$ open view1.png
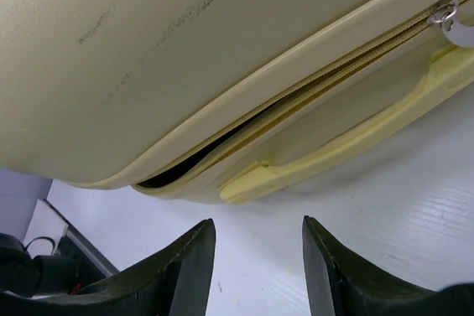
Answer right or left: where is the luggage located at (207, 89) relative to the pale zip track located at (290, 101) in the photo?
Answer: left
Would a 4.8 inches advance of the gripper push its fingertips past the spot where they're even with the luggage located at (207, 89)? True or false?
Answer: true
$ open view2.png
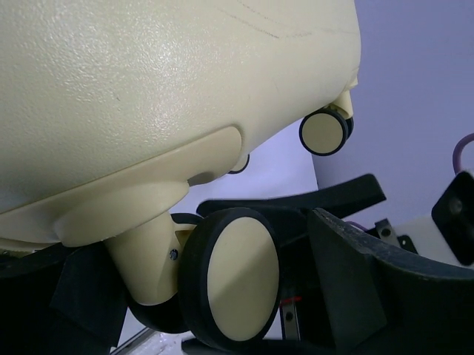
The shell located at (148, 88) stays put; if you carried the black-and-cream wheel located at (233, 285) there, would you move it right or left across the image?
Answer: left
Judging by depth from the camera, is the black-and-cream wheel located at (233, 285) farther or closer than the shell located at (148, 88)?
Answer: farther
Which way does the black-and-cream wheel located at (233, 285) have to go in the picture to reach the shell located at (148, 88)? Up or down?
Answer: up
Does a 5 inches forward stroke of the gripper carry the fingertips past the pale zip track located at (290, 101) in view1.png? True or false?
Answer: true
